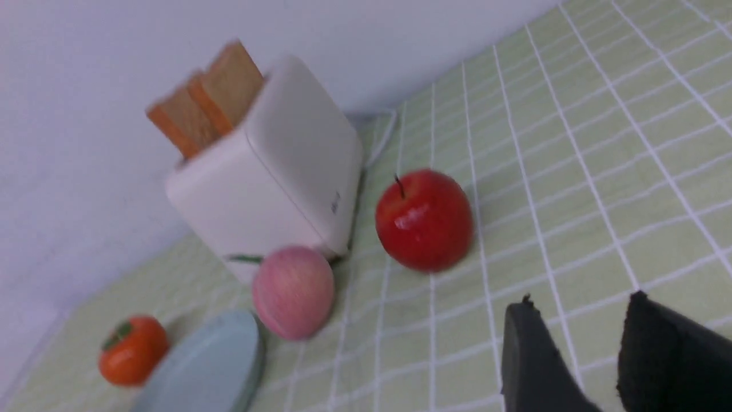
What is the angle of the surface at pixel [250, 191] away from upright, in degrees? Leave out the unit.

2

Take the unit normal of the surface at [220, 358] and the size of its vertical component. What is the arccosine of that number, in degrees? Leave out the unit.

1

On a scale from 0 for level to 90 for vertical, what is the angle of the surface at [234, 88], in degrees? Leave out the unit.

83

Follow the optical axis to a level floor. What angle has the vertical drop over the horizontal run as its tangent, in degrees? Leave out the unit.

25

